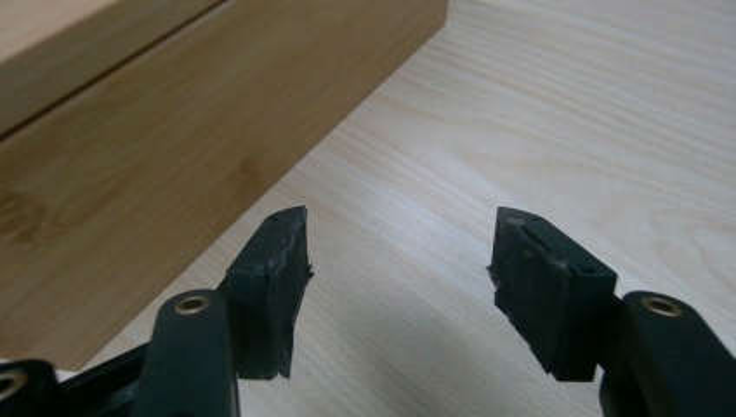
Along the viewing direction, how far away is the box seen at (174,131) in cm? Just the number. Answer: 10.8
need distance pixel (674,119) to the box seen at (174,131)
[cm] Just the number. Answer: 20.3
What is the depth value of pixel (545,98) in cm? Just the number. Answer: 17.9
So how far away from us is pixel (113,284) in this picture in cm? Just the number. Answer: 11.8
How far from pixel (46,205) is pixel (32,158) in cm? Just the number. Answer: 1.3
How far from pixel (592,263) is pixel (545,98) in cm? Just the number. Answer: 13.5
